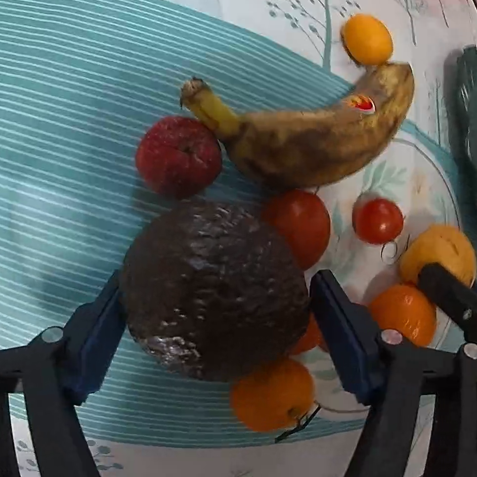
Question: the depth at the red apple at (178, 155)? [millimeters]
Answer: About 106 mm.

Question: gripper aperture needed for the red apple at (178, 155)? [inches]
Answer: About 1.2 in.

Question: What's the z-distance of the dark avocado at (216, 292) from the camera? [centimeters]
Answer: About 7.9 cm.

